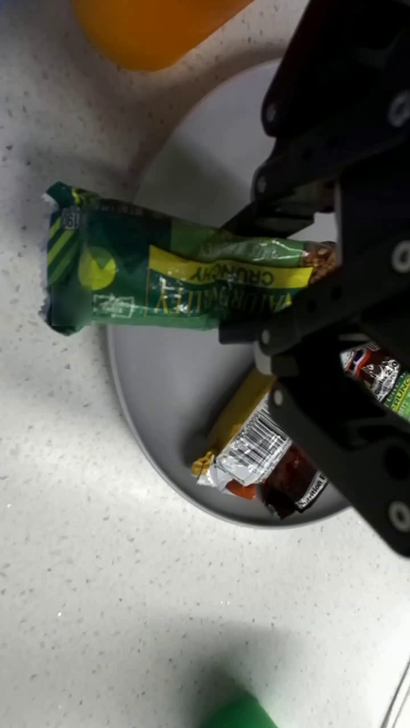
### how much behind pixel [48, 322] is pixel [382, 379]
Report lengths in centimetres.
~10.9 centimetres

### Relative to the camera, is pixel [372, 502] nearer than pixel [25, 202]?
yes

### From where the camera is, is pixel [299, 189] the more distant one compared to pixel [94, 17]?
no

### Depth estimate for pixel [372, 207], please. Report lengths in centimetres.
~8.8 centimetres

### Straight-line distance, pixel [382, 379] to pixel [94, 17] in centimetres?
~22.5 centimetres

